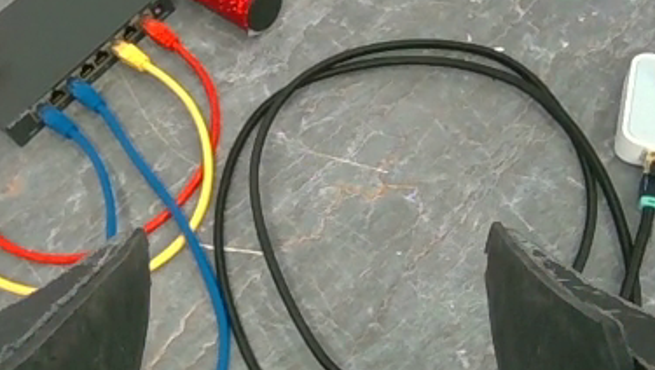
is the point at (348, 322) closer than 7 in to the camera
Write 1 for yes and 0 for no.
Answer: 0
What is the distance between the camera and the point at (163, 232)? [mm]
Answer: The distance from the camera to the point at (163, 232) is 491 mm.
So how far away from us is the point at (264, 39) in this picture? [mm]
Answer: Looking through the camera, the point at (264, 39) is about 562 mm away.
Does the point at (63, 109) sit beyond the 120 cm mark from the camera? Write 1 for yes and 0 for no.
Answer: 0
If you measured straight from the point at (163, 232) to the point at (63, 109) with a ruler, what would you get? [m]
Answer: The point at (163, 232) and the point at (63, 109) sit about 0.139 m from each other.
